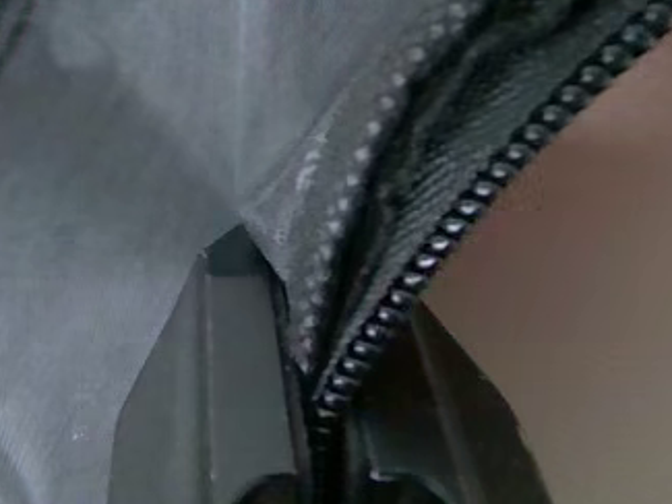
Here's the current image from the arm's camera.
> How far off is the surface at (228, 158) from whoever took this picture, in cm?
I'd estimate 9.8 centimetres.
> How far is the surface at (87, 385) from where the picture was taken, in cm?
Maybe 10.8 centimetres.
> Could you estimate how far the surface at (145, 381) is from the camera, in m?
It's about 0.067 metres away.
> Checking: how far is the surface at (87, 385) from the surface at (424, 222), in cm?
It's about 6.0 centimetres.
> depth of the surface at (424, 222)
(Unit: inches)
I'd say 2.7 inches.
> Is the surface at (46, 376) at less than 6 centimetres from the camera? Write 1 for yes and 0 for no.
0
